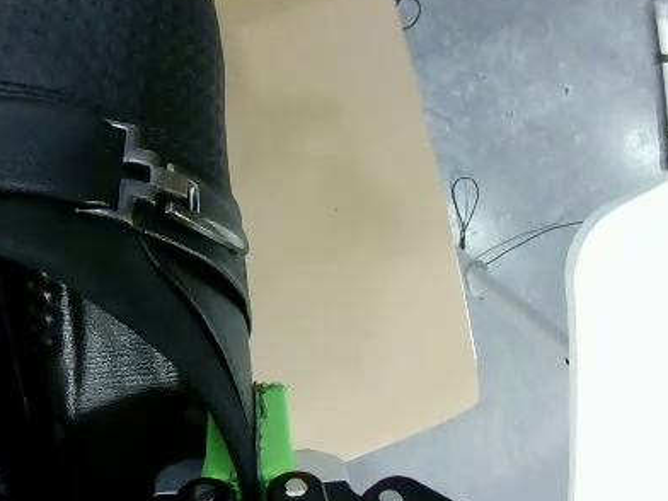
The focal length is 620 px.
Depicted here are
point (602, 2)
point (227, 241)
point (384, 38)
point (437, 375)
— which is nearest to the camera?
point (227, 241)

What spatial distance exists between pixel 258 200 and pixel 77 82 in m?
0.302

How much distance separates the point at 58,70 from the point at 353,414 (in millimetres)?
431

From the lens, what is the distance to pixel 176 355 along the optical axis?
0.102m

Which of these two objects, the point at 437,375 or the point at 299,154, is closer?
the point at 299,154

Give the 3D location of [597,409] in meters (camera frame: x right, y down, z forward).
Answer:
(0.274, 0.164, 0.590)

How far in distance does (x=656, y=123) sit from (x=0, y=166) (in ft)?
6.047

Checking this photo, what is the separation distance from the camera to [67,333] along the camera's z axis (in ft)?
0.434

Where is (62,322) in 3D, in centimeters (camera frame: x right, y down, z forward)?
(-6.2, 1.7, 13.2)

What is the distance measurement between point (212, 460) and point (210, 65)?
8.6 cm

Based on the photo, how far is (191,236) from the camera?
112 mm

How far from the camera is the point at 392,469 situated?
1.721 meters

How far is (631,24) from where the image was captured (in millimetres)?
1476

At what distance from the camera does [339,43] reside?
0.383 m

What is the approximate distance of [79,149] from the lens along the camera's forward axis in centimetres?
9.7

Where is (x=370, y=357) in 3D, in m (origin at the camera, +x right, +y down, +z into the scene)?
(0.029, 0.082, 0.477)

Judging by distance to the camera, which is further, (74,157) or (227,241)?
(227,241)

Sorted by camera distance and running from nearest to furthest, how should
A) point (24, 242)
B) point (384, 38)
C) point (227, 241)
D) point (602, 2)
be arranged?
point (24, 242) → point (227, 241) → point (384, 38) → point (602, 2)

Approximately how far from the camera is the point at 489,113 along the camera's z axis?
56.80 inches

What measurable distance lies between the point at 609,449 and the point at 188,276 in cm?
65.2

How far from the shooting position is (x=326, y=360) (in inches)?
18.36

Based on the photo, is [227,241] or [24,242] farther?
[227,241]

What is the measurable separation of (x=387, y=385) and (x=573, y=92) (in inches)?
49.79
